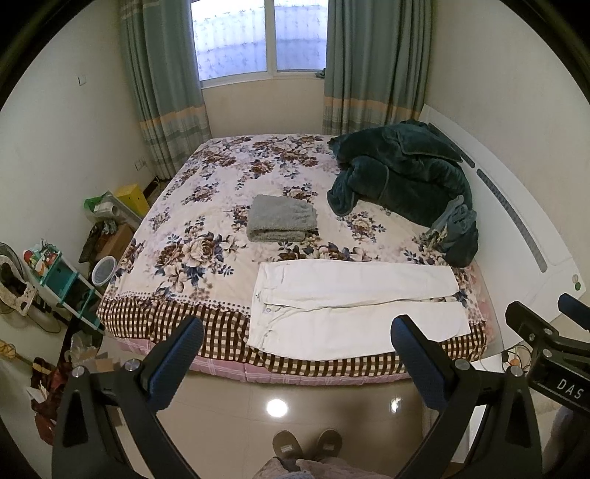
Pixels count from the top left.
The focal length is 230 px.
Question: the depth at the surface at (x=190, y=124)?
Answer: 180.0cm

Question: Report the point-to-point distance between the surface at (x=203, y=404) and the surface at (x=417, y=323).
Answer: 110.7cm

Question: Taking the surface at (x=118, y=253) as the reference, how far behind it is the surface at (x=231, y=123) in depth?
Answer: 51.8cm

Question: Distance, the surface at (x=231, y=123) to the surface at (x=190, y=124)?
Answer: 43.1cm

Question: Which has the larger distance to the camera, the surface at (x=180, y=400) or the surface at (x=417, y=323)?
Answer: The surface at (x=180, y=400)

